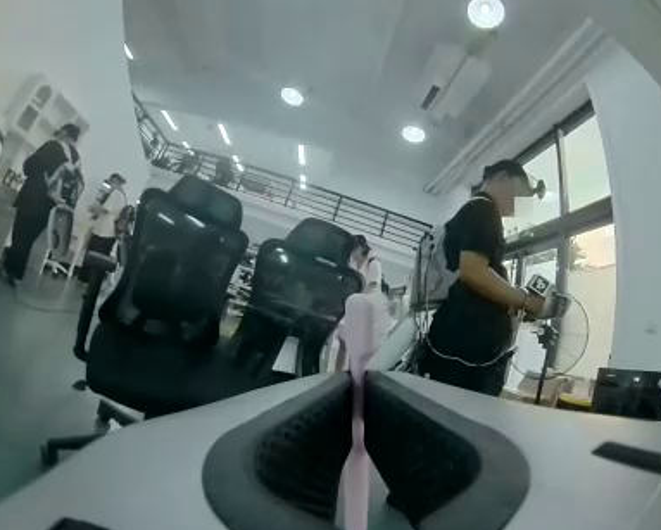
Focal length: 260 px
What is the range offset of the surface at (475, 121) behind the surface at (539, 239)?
1.35 metres
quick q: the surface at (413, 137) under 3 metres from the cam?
no
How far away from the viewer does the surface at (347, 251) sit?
1.17 metres
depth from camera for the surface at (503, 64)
3.14 metres
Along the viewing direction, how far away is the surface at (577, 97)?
2.48 metres
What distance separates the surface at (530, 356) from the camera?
2.86 metres
